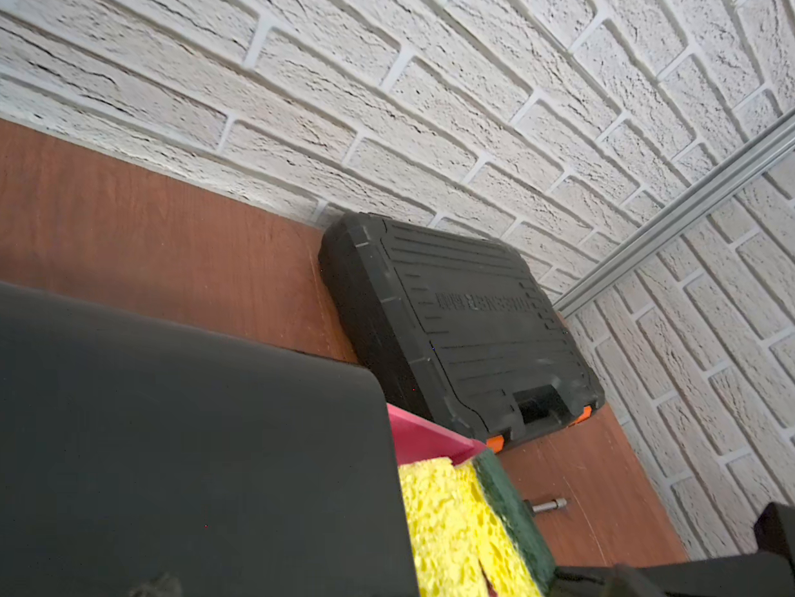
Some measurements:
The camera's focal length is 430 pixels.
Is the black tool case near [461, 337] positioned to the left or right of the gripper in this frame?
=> Right.
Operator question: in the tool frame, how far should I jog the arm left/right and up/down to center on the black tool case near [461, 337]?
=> Right: 6.6 cm; down: 11.9 cm.
